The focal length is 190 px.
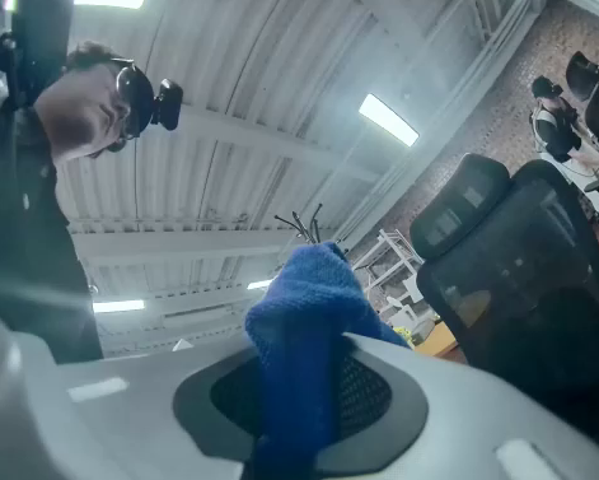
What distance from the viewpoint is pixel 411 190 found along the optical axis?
2654mm

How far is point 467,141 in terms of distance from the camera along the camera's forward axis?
1862 mm

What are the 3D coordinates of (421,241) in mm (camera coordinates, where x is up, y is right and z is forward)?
(-5, 381, 540)

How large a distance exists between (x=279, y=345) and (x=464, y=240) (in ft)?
1.92

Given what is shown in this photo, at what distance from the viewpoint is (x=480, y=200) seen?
371 mm

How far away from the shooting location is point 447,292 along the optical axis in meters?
0.47

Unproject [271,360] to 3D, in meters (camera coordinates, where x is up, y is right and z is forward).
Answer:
(-0.056, -0.013, 0.081)

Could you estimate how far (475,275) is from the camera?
15.63 inches

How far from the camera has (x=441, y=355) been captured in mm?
629

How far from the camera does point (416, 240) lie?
55.3 centimetres

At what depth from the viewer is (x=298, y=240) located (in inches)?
127.24

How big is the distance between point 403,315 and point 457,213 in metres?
1.09

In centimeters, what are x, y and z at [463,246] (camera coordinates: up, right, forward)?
(-1.9, 45.3, 43.5)

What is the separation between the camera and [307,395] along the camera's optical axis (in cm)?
7.9

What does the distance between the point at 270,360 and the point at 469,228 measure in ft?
1.91
